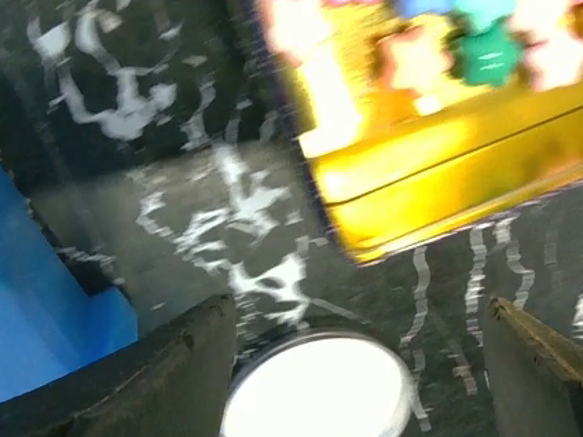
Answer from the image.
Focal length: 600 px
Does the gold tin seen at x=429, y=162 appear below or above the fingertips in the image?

above

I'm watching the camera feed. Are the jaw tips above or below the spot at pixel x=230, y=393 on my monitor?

above

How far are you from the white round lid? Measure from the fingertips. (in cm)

12.7 cm

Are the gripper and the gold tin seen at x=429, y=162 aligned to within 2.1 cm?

no

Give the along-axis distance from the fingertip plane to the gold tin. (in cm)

8.6 cm

